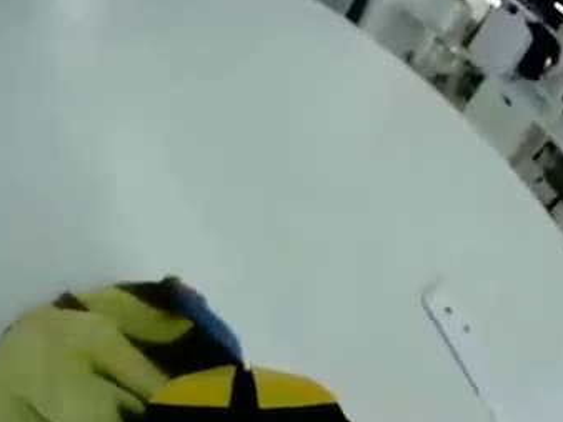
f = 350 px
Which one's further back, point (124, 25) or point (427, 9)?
point (427, 9)

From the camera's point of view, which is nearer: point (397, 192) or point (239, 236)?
point (239, 236)

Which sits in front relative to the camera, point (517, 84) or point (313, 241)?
point (313, 241)

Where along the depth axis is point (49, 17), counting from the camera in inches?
about 18.7 in

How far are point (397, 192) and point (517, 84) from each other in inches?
about 97.5 in

